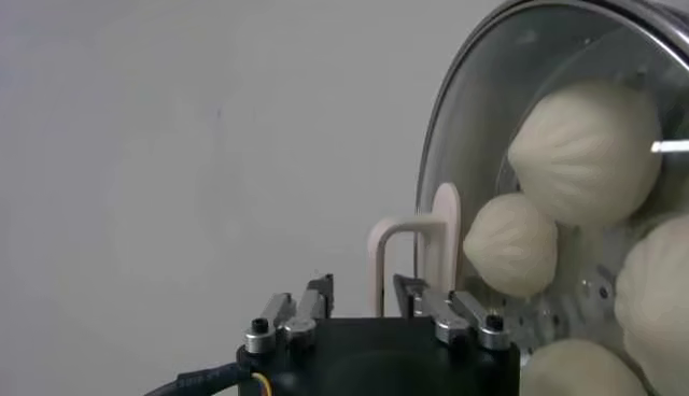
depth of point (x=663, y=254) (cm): 12.6
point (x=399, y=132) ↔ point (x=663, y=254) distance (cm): 40.1
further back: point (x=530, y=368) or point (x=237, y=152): point (x=237, y=152)
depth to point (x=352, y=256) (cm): 52.8
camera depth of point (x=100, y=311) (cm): 52.0
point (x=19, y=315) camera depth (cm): 51.0
